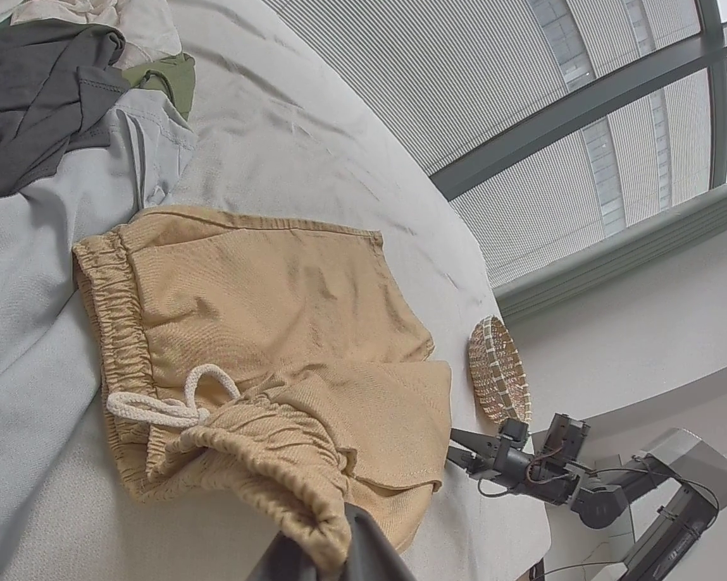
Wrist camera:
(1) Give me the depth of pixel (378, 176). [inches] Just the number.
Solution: 29.9
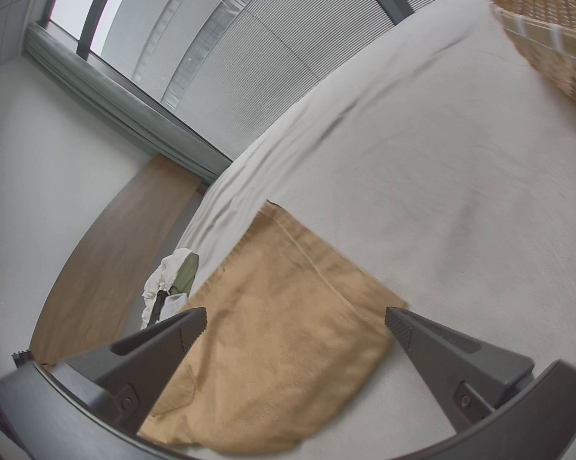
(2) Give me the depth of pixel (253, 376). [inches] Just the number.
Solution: 6.1
